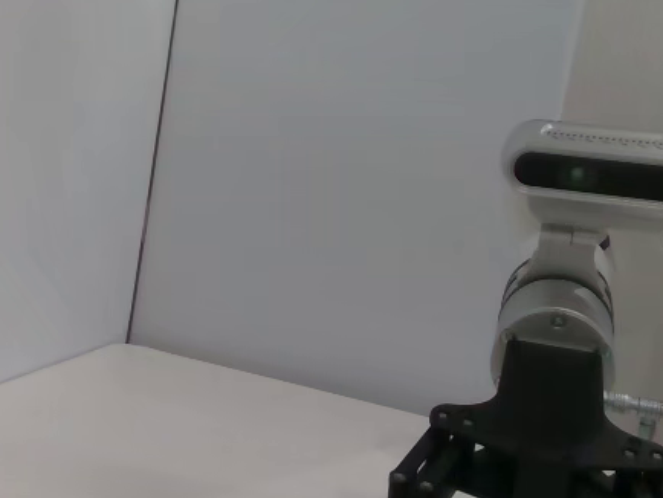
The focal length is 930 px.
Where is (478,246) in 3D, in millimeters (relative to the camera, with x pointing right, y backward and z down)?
(147, -922, -2)

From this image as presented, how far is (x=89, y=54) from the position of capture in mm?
817

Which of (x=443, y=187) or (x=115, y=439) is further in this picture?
(x=443, y=187)

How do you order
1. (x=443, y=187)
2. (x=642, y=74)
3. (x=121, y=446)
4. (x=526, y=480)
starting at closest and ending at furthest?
(x=526, y=480), (x=121, y=446), (x=443, y=187), (x=642, y=74)

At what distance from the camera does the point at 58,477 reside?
643 millimetres

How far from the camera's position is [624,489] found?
0.448 metres

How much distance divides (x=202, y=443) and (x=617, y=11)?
1.332 meters

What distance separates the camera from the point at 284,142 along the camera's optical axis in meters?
0.944

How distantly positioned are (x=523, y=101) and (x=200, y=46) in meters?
0.330

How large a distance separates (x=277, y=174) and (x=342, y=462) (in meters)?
0.321

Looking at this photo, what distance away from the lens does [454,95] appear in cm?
90.6

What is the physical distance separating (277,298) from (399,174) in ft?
0.595

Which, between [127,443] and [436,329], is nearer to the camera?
[127,443]

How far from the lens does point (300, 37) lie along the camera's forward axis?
0.926 metres

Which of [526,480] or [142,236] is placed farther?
[142,236]

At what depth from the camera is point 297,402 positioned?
894mm

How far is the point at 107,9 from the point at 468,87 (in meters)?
0.343

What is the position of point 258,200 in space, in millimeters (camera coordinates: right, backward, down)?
(-75, -958, -50)

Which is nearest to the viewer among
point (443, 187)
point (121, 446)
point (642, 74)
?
point (121, 446)

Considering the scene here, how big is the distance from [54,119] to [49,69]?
45 mm

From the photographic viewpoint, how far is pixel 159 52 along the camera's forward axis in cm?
93.6

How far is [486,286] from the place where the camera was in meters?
0.927

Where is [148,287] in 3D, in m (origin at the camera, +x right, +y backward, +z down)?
(-0.193, -0.995, 0.041)
